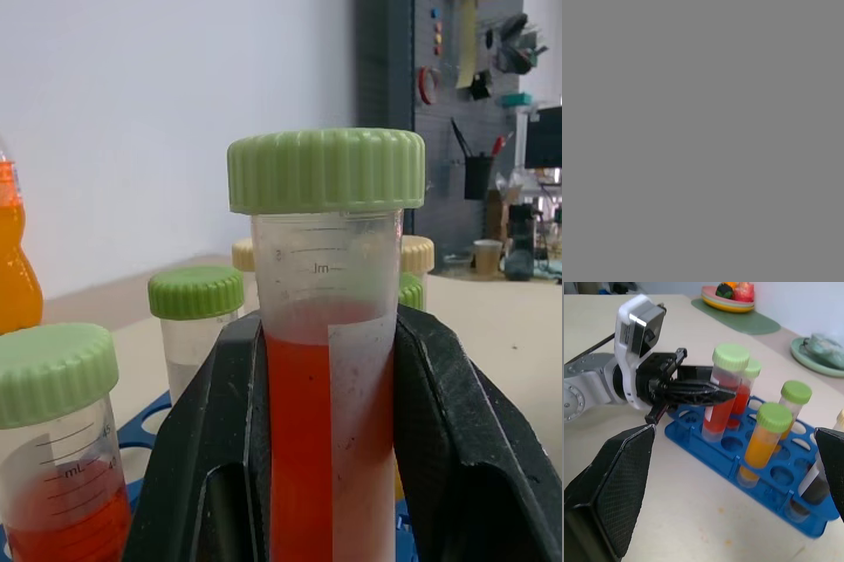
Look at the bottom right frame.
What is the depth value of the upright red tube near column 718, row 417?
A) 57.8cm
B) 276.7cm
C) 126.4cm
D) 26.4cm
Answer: D)
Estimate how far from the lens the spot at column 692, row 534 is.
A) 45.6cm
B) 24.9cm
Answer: B)
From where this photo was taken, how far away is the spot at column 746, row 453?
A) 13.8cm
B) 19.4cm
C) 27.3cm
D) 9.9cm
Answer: C)
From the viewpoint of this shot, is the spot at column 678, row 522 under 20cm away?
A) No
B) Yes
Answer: A)
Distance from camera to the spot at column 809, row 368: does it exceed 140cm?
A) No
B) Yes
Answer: A)
